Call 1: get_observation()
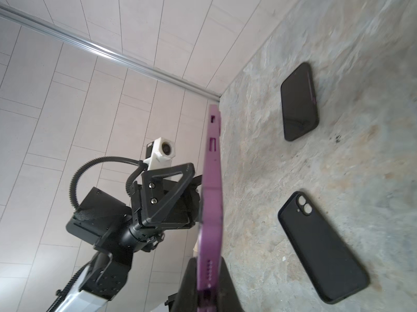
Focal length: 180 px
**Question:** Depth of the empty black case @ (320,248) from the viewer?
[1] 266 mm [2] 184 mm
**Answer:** [1] 266 mm

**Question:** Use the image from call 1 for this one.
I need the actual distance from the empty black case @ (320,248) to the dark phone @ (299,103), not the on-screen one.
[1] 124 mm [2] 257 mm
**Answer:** [2] 257 mm

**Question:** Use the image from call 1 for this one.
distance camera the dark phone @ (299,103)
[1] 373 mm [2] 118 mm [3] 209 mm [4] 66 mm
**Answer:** [1] 373 mm

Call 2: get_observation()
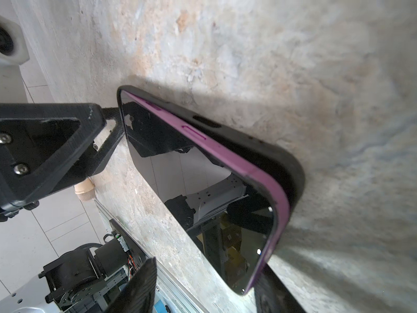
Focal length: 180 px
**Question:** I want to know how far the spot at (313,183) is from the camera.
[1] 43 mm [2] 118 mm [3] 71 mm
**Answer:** [3] 71 mm

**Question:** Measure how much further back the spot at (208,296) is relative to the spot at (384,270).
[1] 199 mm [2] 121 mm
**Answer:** [2] 121 mm

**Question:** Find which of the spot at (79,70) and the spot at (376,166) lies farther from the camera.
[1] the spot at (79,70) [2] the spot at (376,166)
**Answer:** [1] the spot at (79,70)

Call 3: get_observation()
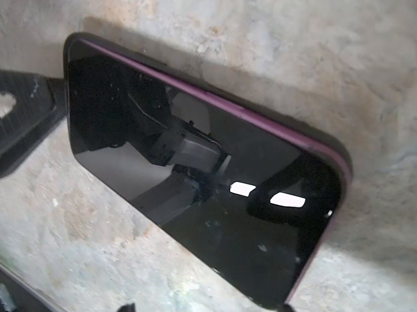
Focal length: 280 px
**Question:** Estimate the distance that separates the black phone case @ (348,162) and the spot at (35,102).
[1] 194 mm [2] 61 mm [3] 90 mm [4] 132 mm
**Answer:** [4] 132 mm

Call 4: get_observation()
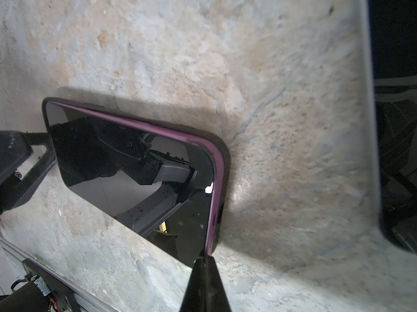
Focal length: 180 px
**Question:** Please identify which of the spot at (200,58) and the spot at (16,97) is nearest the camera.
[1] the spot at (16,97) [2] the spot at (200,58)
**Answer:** [2] the spot at (200,58)

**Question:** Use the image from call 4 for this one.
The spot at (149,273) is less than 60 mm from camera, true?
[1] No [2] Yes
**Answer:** [1] No

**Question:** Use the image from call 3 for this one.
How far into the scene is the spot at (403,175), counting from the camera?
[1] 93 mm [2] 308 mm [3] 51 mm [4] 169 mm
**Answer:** [1] 93 mm

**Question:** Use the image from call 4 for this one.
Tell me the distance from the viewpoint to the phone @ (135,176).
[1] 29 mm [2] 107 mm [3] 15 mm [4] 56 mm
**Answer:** [2] 107 mm

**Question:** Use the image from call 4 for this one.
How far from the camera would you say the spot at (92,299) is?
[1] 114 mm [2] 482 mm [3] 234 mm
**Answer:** [3] 234 mm

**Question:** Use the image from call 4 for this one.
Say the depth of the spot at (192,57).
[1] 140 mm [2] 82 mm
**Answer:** [2] 82 mm

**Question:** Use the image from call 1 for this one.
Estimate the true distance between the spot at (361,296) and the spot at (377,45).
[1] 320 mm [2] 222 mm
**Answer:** [1] 320 mm

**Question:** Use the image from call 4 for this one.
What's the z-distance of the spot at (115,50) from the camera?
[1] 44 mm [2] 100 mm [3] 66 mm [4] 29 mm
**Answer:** [2] 100 mm

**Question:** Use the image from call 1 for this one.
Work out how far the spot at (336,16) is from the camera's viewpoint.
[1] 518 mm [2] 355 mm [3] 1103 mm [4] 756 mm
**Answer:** [2] 355 mm

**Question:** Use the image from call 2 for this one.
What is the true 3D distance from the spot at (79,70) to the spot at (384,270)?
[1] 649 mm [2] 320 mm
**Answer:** [2] 320 mm

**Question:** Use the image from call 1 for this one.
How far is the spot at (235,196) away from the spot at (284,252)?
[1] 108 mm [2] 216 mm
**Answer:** [2] 216 mm

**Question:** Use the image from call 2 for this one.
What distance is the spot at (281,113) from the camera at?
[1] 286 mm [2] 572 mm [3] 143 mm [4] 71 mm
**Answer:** [4] 71 mm

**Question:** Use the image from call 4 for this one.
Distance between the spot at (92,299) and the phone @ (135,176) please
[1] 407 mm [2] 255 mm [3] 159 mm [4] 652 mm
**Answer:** [2] 255 mm

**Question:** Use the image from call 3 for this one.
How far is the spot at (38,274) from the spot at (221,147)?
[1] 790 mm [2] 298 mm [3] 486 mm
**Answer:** [2] 298 mm

